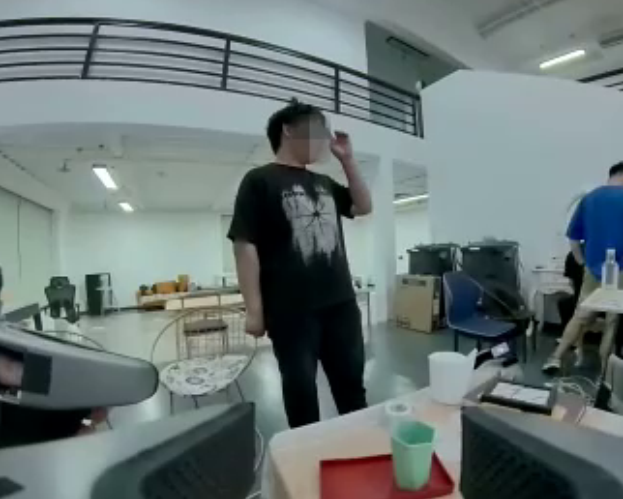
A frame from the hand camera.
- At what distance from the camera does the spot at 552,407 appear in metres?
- ~0.40 m
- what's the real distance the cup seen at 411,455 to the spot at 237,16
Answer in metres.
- ~4.29 m
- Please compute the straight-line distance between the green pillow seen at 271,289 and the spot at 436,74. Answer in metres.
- not in this picture
